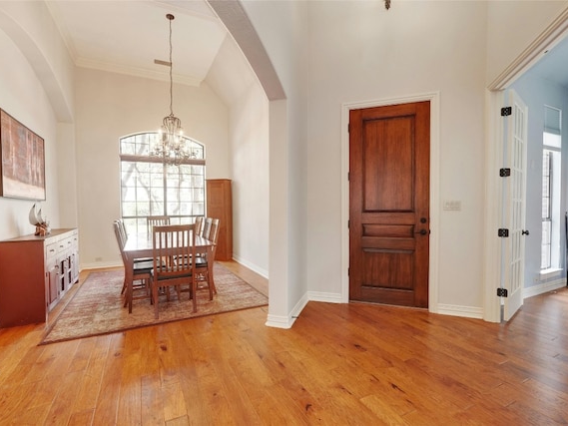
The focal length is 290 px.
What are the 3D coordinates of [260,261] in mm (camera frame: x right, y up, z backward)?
(-435, -866, -5051)

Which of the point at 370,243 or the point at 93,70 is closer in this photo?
the point at 370,243

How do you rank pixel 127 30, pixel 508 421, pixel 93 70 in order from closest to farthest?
pixel 508 421 < pixel 127 30 < pixel 93 70

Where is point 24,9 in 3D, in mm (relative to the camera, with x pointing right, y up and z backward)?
(-2869, 2247, -3062)

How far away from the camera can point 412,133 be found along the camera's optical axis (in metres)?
3.20

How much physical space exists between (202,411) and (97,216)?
5.11m

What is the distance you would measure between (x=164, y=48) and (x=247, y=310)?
187 inches

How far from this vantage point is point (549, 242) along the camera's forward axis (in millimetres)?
4325

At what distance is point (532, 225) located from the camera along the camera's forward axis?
3.83 meters

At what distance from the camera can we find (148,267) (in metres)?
3.32

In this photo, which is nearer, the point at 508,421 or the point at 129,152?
the point at 508,421

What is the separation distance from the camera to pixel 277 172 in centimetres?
285

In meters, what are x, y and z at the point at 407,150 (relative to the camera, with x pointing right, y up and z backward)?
(1.37, 0.70, -3.22)

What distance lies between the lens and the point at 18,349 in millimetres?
2312

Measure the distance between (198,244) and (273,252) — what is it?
971 mm

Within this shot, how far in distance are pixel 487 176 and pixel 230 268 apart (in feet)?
13.7

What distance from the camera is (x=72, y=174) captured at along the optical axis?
5.05 meters

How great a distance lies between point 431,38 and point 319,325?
320cm

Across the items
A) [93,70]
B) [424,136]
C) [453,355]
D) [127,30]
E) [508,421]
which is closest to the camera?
[508,421]

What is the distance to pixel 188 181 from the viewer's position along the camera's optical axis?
6.43 metres

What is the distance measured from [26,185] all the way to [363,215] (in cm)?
418

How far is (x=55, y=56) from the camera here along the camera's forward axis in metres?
4.11
